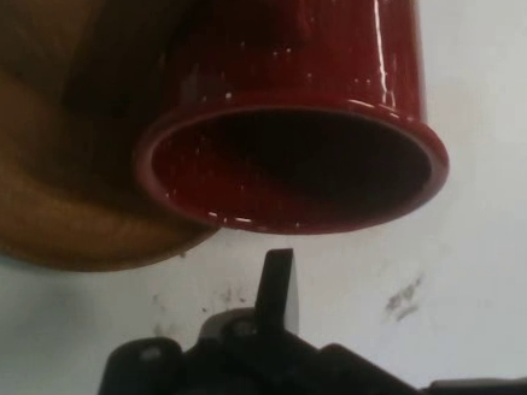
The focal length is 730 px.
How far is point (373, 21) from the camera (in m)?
0.221
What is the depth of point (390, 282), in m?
0.337
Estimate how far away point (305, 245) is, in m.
0.324
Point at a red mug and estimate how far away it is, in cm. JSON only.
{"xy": [291, 130], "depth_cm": 29.7}
